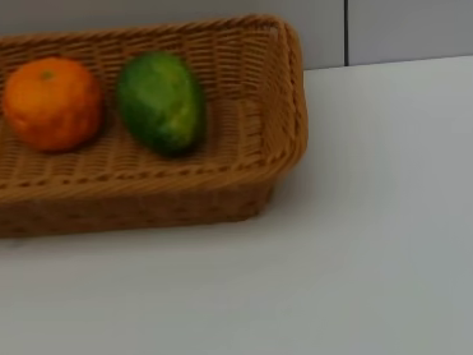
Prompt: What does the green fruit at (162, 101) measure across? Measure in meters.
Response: 0.064

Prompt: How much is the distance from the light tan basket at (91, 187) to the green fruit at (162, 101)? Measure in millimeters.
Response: 115

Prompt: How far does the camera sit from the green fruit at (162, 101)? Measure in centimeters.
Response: 55.6

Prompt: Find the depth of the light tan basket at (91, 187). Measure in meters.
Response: 0.472

